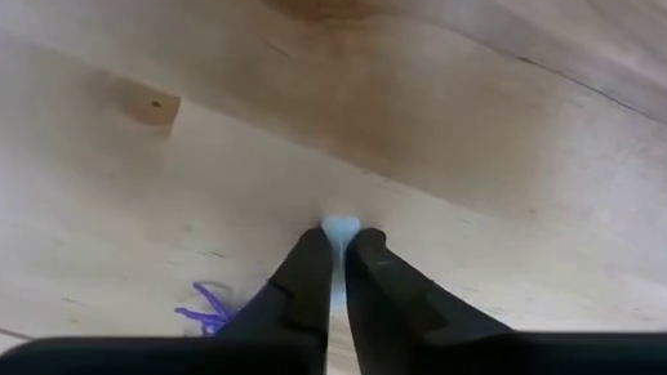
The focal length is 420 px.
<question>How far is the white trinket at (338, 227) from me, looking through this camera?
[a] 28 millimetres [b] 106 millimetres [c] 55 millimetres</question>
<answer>b</answer>
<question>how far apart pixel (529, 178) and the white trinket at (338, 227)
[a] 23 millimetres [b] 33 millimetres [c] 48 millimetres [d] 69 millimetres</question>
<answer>c</answer>
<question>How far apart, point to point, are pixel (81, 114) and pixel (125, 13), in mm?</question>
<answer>25 millimetres</answer>
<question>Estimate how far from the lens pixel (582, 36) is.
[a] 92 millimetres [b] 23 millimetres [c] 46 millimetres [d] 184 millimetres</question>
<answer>a</answer>
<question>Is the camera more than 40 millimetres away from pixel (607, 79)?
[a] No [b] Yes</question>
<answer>b</answer>
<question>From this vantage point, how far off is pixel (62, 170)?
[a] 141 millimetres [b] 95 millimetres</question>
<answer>b</answer>
